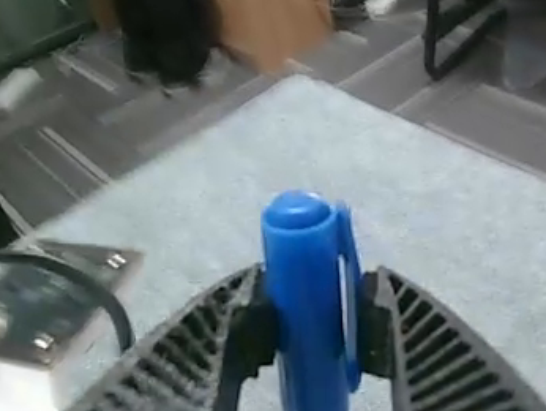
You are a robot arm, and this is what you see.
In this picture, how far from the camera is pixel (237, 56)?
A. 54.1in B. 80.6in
B. 80.6in
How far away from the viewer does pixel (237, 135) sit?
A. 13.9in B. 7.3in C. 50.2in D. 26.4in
D. 26.4in
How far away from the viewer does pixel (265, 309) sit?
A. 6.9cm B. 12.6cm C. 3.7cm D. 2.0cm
B. 12.6cm
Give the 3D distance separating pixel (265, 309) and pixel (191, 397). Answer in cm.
2.9cm
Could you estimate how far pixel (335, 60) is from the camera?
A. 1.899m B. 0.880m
A. 1.899m
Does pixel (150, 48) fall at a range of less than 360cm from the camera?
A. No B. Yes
B. Yes
